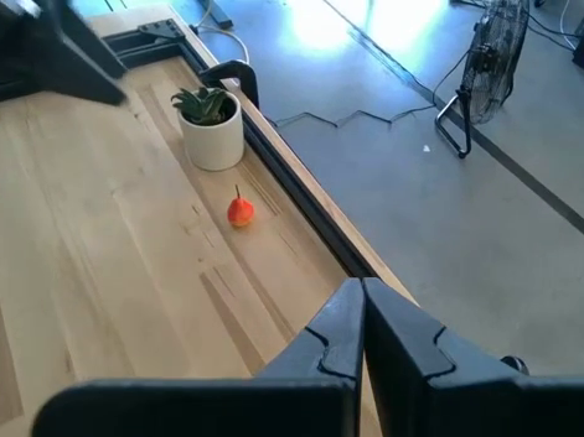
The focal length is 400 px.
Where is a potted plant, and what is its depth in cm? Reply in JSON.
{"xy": [210, 107], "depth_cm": 48.1}
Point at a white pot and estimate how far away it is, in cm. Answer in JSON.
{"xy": [212, 141], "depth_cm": 48.4}
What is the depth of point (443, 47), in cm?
242.9
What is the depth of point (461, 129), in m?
1.954
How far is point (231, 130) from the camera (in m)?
0.486
